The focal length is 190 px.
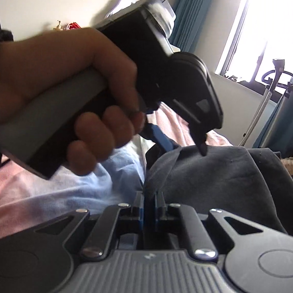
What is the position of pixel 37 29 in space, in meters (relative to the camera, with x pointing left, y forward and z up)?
(0.743, 0.962, 0.804)

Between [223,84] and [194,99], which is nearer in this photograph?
[194,99]

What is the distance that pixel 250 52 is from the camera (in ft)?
4.662

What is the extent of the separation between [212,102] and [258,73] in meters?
1.700

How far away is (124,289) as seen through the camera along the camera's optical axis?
41mm

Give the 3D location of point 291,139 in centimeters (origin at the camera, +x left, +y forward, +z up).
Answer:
(-110.9, 116.3, 6.5)

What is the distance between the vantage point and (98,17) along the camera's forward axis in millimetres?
1241

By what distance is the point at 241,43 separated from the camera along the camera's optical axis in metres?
1.449

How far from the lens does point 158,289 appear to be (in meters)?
0.041

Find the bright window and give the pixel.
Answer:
(276,32)

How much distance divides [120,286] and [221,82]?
5.909ft

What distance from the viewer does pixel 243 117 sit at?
146.1 centimetres

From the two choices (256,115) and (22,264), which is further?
(256,115)

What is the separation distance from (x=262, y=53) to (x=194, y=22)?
27.79 inches

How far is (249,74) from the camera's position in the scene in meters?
1.485

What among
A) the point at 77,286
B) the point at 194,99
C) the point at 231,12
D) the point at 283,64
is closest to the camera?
the point at 77,286

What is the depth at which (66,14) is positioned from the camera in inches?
40.97

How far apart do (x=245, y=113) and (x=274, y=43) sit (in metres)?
0.733
